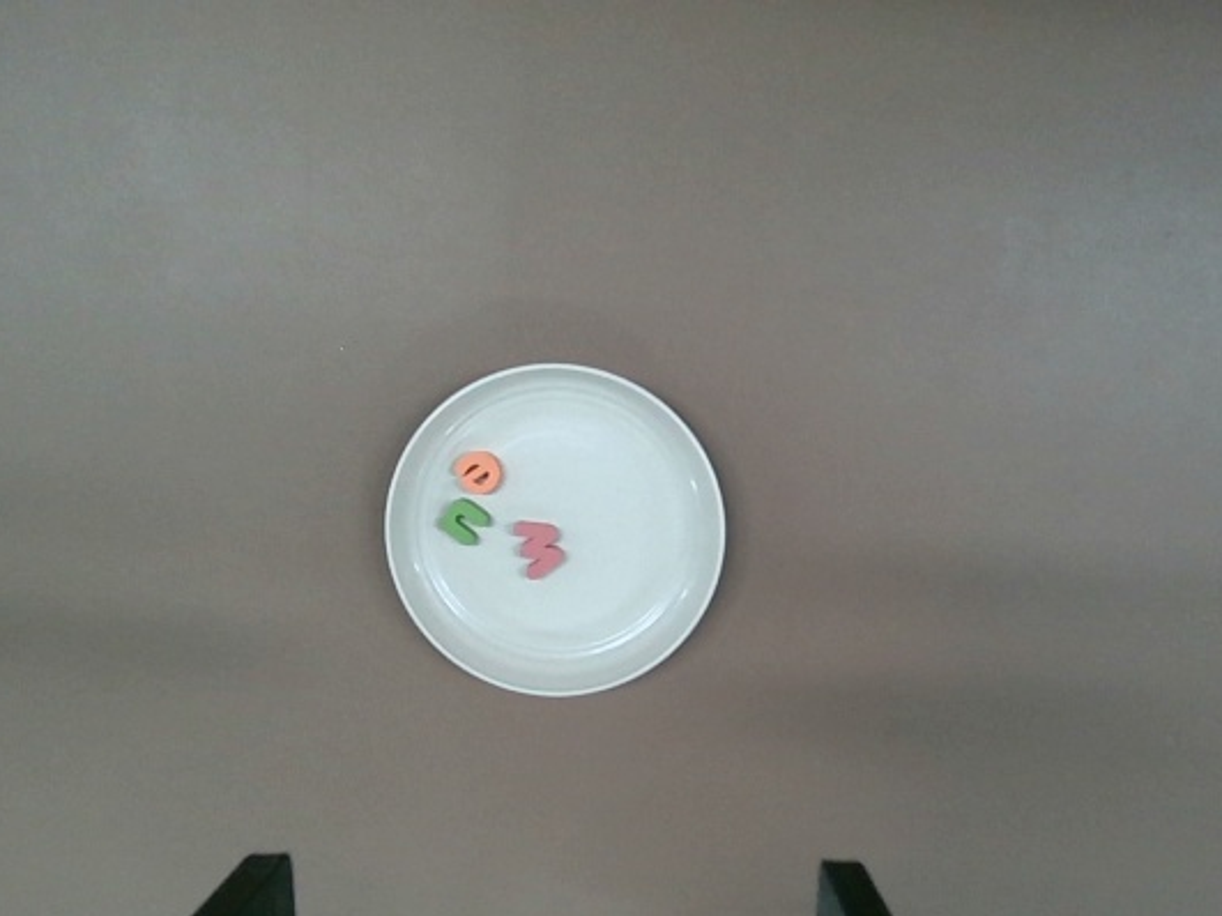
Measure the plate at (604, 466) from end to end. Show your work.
Physical span ≈ 19.7 cm
Edges: (436, 410), (673, 648)
Apparent span = √((673 - 436)² + (648 - 410)²) = 336 px
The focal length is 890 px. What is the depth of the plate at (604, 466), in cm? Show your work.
Depth = focal length · physical span / apparent span = 890 · 19.7 / 336 = 52.2 cm
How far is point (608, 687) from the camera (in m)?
0.54
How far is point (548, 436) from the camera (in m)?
0.53
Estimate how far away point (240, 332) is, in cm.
51.8
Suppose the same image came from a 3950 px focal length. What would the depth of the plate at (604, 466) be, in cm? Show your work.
Depth = focal length · physical span / apparent span = 3950 · 19.7 / 336 = 231.6 cm
